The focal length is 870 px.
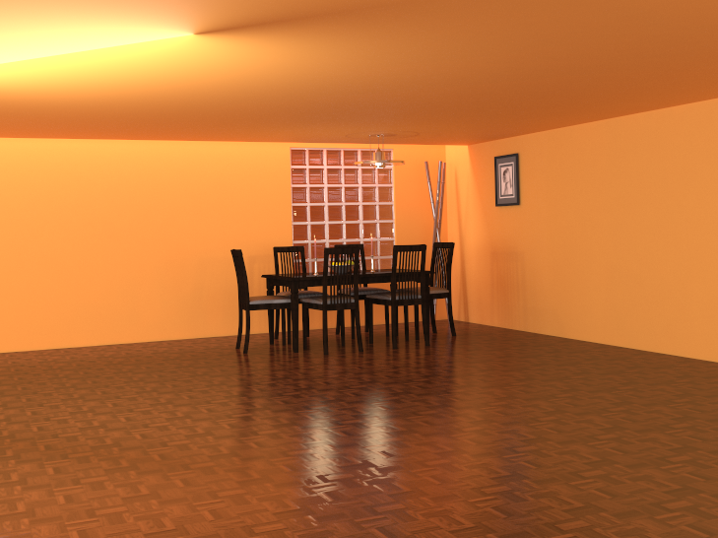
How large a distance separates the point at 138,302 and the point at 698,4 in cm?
556

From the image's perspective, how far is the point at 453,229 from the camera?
873 cm

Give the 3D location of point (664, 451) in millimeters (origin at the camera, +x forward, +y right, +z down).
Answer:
(3566, 1228, 734)

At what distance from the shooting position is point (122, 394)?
5118 mm

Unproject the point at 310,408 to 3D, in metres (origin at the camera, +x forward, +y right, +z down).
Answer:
(4.59, -0.25, 0.73)

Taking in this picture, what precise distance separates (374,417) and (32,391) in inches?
89.0

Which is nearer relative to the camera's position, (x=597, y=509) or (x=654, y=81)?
(x=597, y=509)

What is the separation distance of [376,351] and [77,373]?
218 centimetres

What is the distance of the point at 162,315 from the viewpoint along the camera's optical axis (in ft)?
25.1

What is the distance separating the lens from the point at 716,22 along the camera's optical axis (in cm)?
347

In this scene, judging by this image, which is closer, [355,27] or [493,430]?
[355,27]

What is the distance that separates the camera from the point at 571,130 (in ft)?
22.9

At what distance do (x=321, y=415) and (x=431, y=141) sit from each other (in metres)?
4.07

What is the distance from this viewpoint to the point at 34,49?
3597mm

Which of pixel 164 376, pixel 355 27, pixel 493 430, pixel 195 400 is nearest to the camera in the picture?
pixel 355 27

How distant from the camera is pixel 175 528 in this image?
9.10 feet

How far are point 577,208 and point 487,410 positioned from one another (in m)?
3.00

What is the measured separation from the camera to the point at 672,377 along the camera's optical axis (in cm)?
523

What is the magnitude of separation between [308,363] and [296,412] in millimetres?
1668

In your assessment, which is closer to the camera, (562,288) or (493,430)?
(493,430)

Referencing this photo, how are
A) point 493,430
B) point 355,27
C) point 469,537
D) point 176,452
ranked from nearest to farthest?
point 469,537
point 355,27
point 176,452
point 493,430

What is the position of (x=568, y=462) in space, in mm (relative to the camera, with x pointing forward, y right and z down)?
(3437, 814, 750)

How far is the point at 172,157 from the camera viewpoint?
25.1ft
